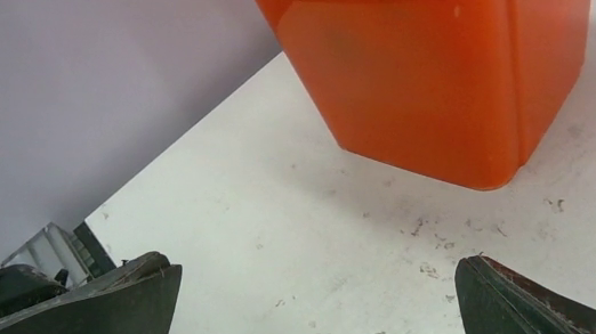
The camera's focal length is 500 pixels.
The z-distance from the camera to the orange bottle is 35.9 centimeters.
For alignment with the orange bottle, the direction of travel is right.
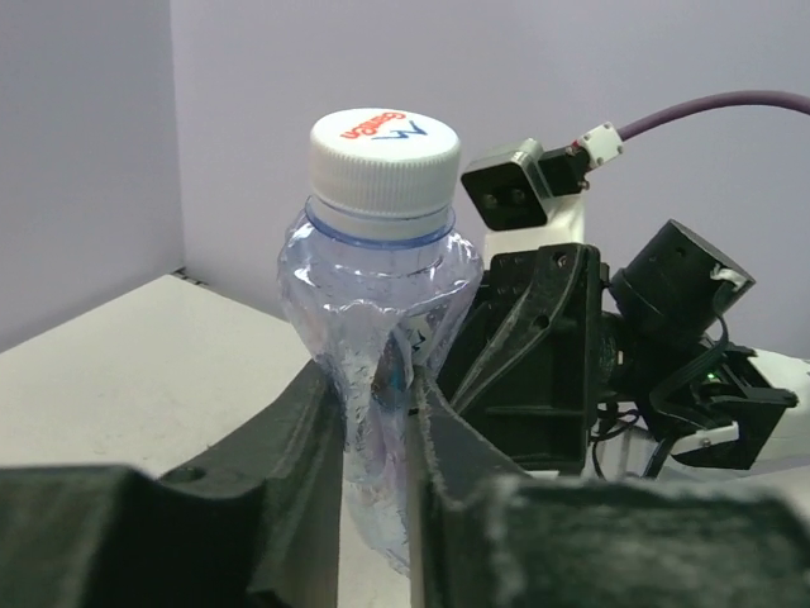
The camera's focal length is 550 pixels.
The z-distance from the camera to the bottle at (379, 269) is 11.5 centimeters.
